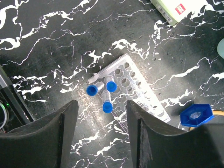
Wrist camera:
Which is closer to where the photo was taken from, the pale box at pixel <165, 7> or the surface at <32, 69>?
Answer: the pale box at pixel <165, 7>
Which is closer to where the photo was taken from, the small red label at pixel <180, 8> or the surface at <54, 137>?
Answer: the surface at <54, 137>
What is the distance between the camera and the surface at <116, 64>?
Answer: 26.6 cm
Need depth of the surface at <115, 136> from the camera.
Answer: 29.2 cm
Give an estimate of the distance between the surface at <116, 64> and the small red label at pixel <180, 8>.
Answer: 12.9 cm
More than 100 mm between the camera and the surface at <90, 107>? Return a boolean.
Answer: true
